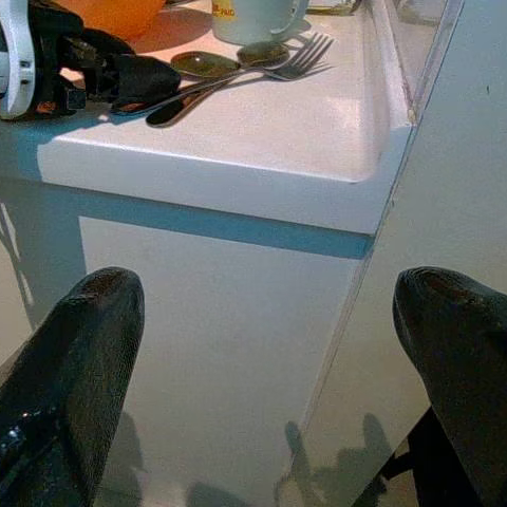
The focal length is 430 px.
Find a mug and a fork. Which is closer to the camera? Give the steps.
Mug: at (243, 21), depth ≈ 38.7 cm
Fork: at (295, 69), depth ≈ 35.0 cm
Comparison: 35.0 < 38.7
Answer: fork
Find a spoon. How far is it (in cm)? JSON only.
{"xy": [196, 63], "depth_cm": 34.6}
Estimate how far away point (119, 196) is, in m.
0.290
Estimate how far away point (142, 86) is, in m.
0.264
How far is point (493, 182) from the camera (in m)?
0.216
